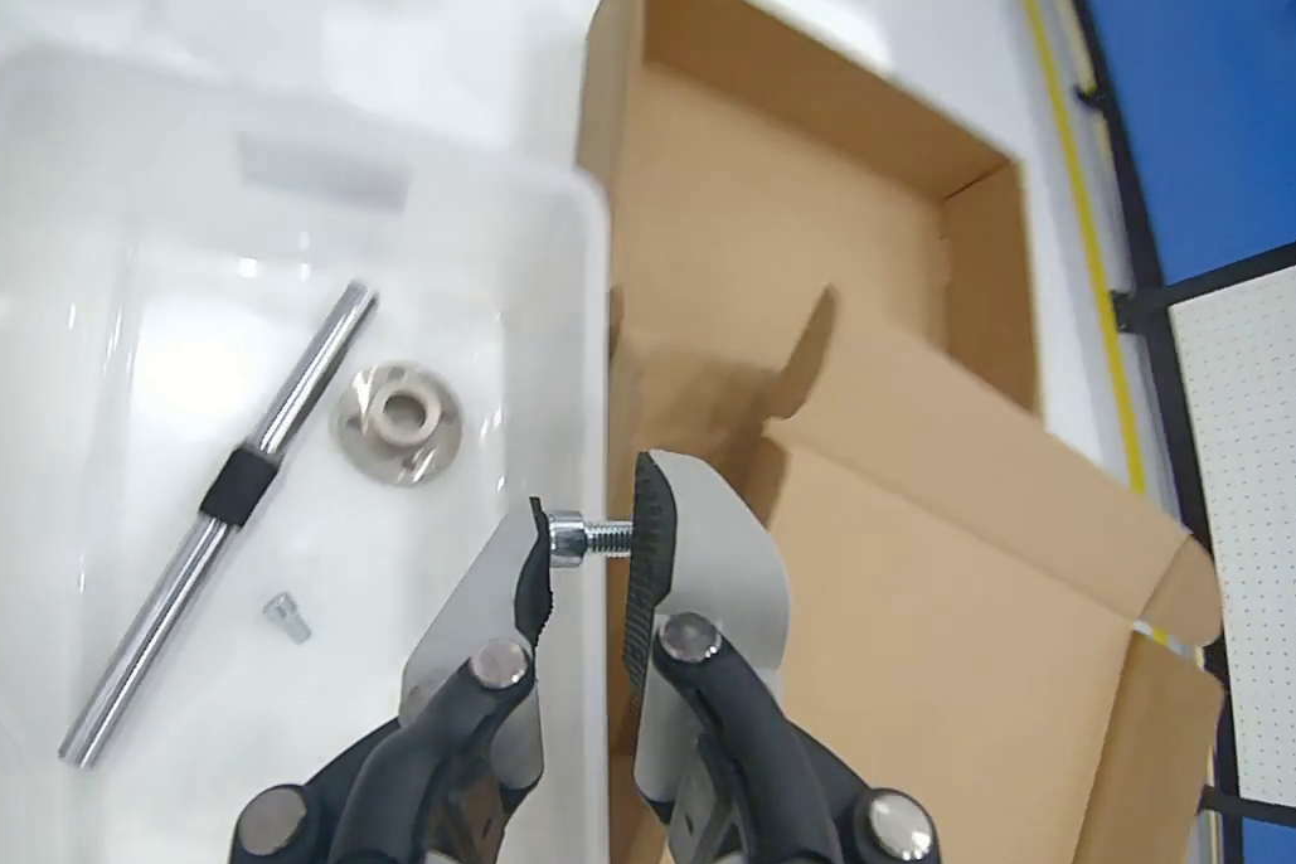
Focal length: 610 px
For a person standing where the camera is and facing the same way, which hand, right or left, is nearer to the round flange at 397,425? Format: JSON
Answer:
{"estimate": "left"}
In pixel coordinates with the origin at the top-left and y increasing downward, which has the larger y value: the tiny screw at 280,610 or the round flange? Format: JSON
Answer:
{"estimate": "the tiny screw"}
